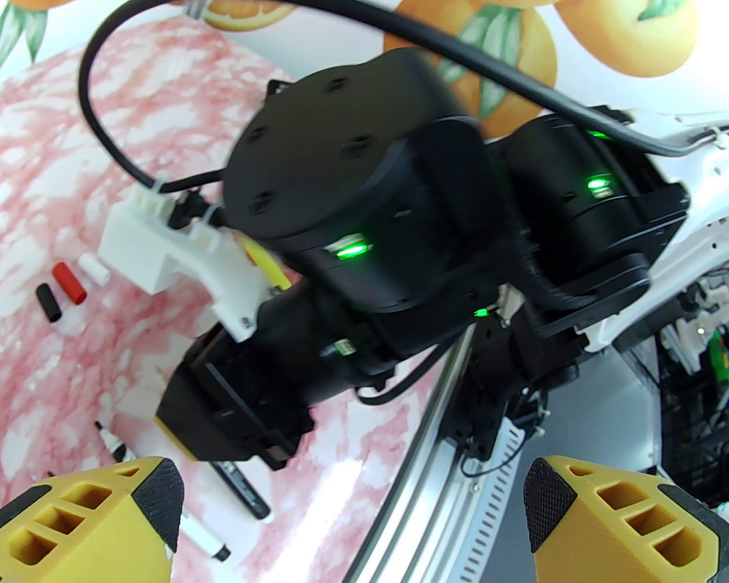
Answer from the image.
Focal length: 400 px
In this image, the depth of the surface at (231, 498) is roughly 25.1 centimeters.
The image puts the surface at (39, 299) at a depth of 23.1 centimeters.
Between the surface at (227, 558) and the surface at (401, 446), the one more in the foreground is the surface at (227, 558).
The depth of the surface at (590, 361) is 58.9 centimeters.
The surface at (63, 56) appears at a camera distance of 36.3 centimeters.
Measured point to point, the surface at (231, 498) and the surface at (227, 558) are 4.9 centimeters apart.
